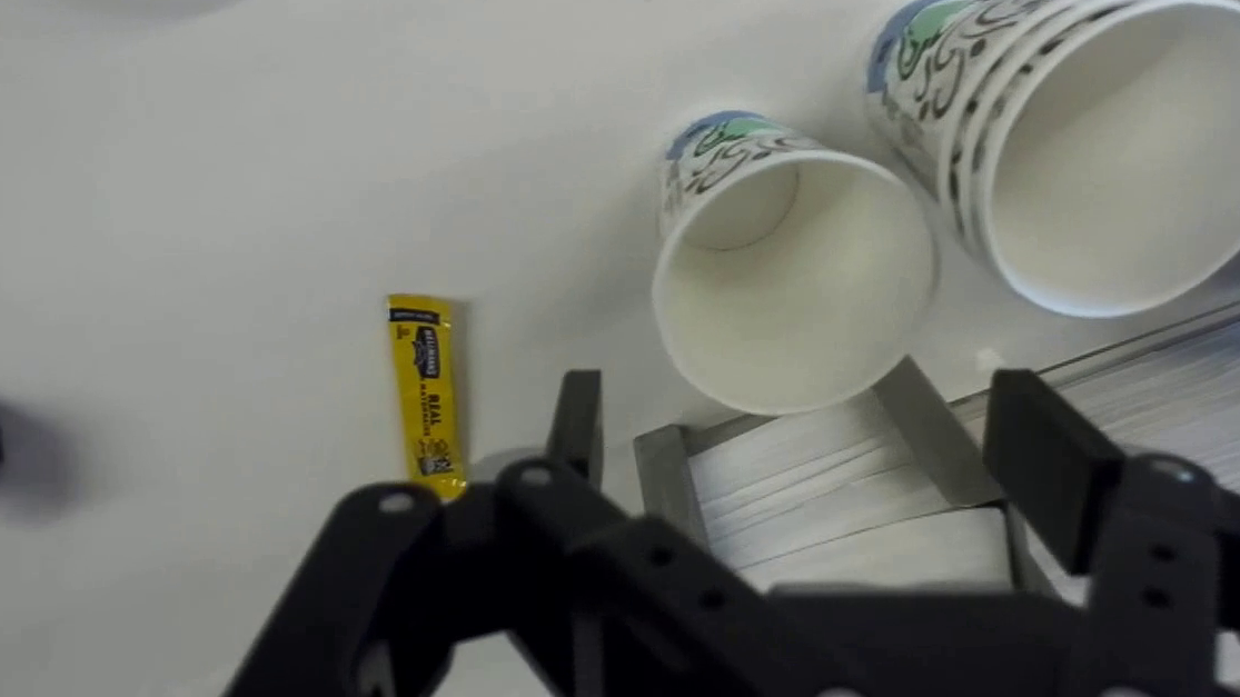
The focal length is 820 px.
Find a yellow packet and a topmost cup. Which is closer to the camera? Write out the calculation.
Yellow packet: pixel (426, 387), depth ≈ 36.2 cm
Topmost cup: pixel (1150, 158), depth ≈ 24.7 cm
Compare the depths: 24.7 < 36.2
Closer: topmost cup
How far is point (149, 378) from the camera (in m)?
0.352
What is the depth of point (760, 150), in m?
0.240
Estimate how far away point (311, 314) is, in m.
0.347
